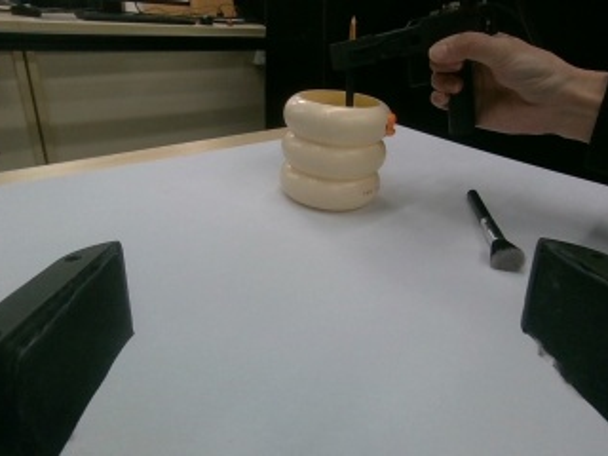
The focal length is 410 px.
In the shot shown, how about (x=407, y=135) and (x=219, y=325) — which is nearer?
(x=219, y=325)

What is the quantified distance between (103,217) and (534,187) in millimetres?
484

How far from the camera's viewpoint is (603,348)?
7.2 cm

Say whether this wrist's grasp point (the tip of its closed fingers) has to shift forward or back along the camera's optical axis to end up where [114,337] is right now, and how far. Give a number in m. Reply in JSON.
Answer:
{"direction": "back", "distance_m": 0.032}

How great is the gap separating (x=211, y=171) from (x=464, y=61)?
0.907ft

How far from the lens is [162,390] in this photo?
0.202m

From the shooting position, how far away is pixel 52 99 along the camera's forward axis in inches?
52.50

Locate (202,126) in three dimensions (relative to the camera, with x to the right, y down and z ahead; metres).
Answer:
(-0.454, -0.453, 1.817)

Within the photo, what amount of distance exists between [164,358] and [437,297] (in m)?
0.188

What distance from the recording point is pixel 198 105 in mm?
1759

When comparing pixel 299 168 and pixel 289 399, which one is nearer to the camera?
pixel 289 399

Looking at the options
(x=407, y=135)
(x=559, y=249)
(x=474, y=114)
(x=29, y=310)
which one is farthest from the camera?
(x=407, y=135)

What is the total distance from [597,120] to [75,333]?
39.7 centimetres

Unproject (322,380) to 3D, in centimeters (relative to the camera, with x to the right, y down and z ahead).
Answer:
(0.9, 8.1, 21.9)

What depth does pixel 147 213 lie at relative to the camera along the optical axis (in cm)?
36.3

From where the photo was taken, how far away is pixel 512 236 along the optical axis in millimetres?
391

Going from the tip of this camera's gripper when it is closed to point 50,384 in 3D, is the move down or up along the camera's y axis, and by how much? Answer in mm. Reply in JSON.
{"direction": "down", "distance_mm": 17}

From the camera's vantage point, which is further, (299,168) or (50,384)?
(299,168)

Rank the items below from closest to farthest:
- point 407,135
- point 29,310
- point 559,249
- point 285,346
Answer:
point 29,310 → point 559,249 → point 285,346 → point 407,135

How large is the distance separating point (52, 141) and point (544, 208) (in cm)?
148.8

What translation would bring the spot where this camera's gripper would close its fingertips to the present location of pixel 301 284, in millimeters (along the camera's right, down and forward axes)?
(-7, 32, 179)

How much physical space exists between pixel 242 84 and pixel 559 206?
1.668m

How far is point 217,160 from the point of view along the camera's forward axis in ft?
1.638

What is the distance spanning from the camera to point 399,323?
266 mm

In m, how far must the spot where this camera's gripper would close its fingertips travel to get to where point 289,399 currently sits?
0.122

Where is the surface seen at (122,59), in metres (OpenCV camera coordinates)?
(-0.656, -0.607, 1.452)

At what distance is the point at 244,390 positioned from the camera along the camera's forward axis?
20.8 cm
